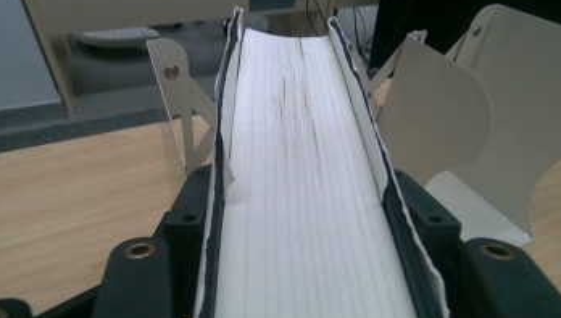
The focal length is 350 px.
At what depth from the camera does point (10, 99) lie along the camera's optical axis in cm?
130.6

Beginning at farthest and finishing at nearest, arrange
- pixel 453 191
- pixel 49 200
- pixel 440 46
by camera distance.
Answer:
1. pixel 440 46
2. pixel 453 191
3. pixel 49 200

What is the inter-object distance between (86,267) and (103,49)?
1.96m

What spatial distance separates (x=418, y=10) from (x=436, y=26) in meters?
0.09

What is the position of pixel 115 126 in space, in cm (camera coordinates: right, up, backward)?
(-68.4, 13.3, -140.8)

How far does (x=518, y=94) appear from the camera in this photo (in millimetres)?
323

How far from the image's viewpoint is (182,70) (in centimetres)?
22.8

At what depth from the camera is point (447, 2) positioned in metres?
1.31

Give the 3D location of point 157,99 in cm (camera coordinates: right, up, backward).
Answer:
(-56.8, 27.4, -158.4)

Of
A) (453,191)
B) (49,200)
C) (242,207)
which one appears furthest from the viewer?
(453,191)

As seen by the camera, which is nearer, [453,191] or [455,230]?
[455,230]

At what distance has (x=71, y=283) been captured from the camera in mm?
262

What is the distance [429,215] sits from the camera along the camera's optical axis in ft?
0.27

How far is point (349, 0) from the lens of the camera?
170.0 centimetres

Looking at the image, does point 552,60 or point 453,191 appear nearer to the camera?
point 552,60

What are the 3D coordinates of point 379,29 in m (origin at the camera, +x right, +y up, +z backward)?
(0.420, 0.550, -1.540)

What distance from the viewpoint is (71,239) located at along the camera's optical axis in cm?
29.1

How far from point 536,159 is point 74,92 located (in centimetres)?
174.1

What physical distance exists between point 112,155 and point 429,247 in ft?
1.22

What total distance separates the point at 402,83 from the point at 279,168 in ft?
0.79

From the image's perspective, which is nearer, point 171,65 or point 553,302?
point 553,302

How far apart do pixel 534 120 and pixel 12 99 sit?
1627 mm

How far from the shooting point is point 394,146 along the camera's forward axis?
338 millimetres
